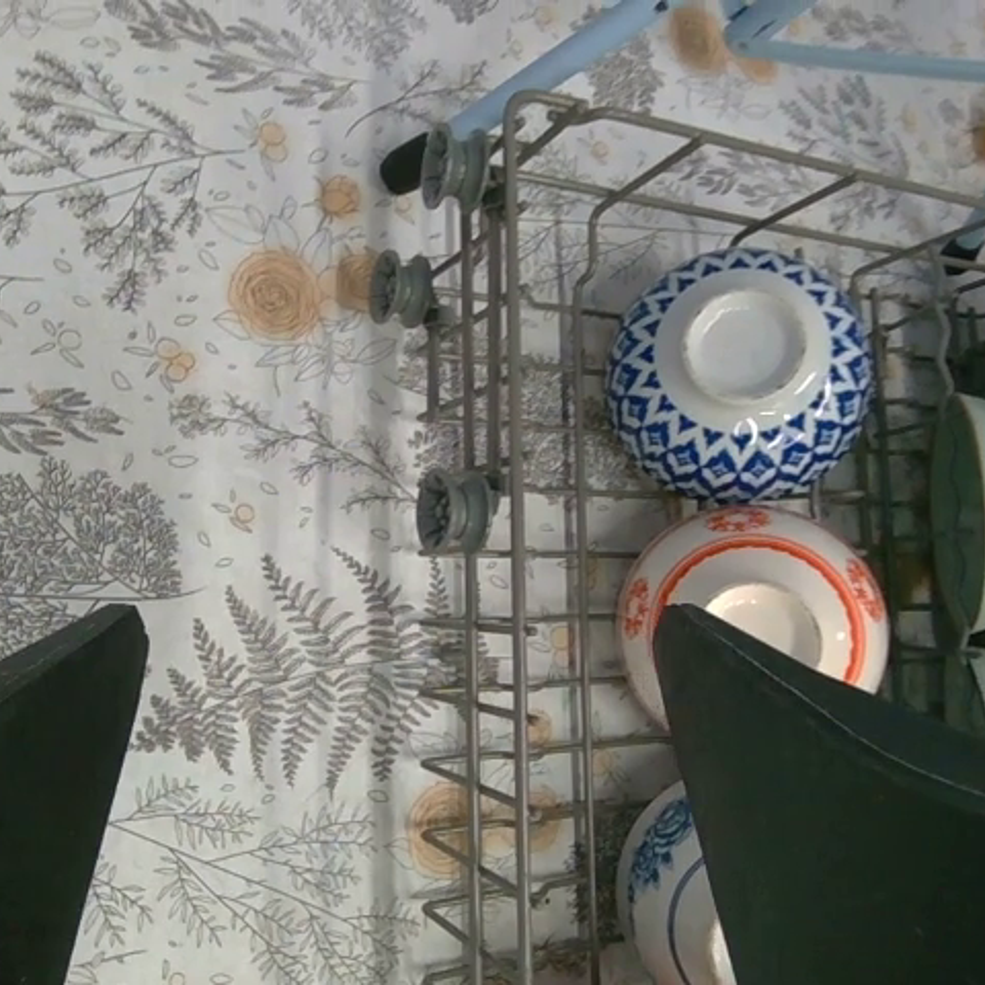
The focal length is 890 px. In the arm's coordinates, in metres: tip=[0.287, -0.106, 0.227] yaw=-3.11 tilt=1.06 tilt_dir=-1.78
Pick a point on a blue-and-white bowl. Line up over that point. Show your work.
Blue-and-white bowl: pixel (741, 364)
Where the gripper would land: (195, 621)
Offset right in the image: about 0.197 m
Offset up in the image: about 0.103 m
Image right, in the arm's axes = (cos(yaw), sin(yaw)) = (cos(-3.11), sin(-3.11)) = (-1.000, -0.032)
Image up, in the arm's axes = (-sin(yaw), cos(yaw)) = (0.032, -1.000)
Move = offset right * image right + offset up * image up = 0.197 * (-1.000, -0.032) + 0.103 * (0.032, -1.000) = (-0.194, -0.109) m
New position = tip + move = (0.287, -0.106) + (-0.194, -0.109) = (0.093, -0.215) m
Length of the move = sqrt((-0.194)^2 + (-0.109)^2) = 0.223 m
Already lined up (within 0.02 m)? 0.223 >= 0.02, so no
